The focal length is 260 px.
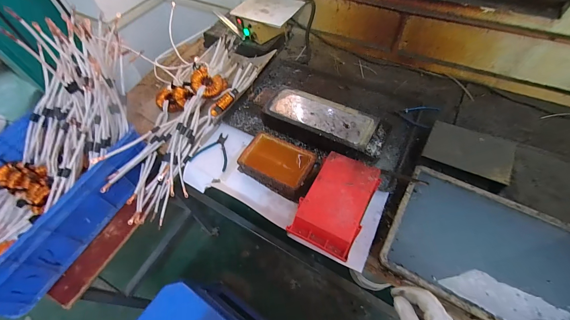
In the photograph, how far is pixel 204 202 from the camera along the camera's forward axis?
4.645 ft

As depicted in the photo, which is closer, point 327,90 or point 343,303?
point 327,90

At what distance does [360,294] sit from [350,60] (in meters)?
1.017

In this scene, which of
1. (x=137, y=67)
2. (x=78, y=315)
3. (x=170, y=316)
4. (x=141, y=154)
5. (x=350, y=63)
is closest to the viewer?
(x=170, y=316)

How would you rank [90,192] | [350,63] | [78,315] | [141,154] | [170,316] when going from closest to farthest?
[170,316] < [90,192] < [141,154] < [350,63] < [78,315]

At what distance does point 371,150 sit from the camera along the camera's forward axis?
2.344 ft

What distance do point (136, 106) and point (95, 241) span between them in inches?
20.15

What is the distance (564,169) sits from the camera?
73.0 cm

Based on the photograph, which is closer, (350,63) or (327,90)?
(327,90)

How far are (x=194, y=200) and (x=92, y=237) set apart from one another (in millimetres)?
591

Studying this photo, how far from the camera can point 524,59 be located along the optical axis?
2.834 feet

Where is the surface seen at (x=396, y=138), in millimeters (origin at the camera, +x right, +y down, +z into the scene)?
(358, -69, 829)

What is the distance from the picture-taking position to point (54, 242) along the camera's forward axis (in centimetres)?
70.9

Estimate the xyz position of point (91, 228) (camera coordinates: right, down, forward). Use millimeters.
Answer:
(-626, 222, 812)

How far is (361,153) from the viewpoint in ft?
2.357

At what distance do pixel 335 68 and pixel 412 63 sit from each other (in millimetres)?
311

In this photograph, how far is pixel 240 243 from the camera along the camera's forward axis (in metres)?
1.425

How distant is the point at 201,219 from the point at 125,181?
605mm

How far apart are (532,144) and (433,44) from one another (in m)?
0.462

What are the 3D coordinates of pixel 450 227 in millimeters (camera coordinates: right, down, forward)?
(502, 205, 782)

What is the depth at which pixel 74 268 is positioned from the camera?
0.772 metres

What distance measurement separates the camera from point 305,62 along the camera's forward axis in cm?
109.5

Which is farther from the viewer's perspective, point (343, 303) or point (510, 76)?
point (343, 303)
